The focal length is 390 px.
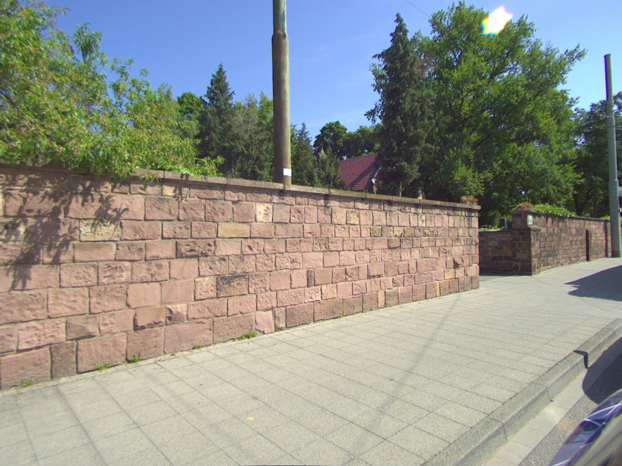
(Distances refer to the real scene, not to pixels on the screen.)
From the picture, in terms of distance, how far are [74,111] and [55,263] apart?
1.61 meters

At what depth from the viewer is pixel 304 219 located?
5.59 m

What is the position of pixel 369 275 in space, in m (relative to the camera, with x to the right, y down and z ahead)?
(0.97, 0.70, 6.61)

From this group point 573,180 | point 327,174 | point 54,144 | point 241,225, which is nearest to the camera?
point 54,144

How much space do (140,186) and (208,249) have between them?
103cm

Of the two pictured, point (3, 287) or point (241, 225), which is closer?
point (3, 287)

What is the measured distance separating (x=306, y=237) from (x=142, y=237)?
7.80 feet

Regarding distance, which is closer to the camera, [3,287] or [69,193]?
[3,287]

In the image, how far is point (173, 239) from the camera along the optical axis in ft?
13.8

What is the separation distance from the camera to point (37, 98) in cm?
317

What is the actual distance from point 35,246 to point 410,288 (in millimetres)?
6099

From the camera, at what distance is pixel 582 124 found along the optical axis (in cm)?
3308

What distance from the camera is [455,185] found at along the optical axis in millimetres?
27499

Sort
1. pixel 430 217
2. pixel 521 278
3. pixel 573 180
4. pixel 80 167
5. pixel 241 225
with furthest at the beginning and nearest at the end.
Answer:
pixel 573 180 > pixel 521 278 > pixel 430 217 > pixel 241 225 > pixel 80 167

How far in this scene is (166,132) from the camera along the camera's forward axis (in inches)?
219

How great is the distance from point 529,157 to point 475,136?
18.9 feet

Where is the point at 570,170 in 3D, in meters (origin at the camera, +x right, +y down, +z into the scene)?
(18.61, -4.34, 29.08)

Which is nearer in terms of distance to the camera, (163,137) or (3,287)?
(3,287)

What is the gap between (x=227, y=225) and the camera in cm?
467

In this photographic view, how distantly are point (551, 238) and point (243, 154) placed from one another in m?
17.1

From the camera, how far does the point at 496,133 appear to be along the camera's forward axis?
2862 cm

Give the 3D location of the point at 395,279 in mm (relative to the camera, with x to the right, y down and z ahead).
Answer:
(1527, 821, 7145)

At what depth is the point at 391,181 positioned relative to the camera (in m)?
17.6
